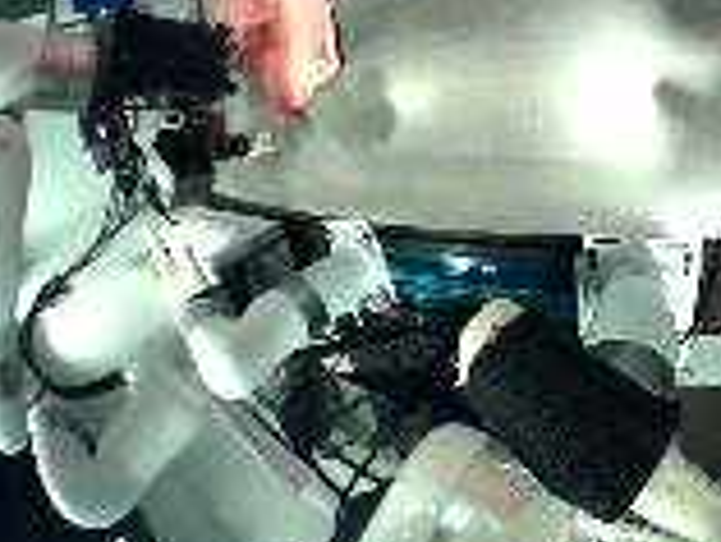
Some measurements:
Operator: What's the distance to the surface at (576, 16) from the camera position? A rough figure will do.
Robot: 6 inches
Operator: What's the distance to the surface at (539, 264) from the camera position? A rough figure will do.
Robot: 15 inches
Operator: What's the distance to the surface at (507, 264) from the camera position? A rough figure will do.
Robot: 17 inches
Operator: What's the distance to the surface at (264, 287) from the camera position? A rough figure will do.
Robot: 73 inches
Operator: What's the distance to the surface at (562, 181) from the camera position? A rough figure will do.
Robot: 9 inches
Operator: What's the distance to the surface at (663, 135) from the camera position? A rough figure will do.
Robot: 6 inches
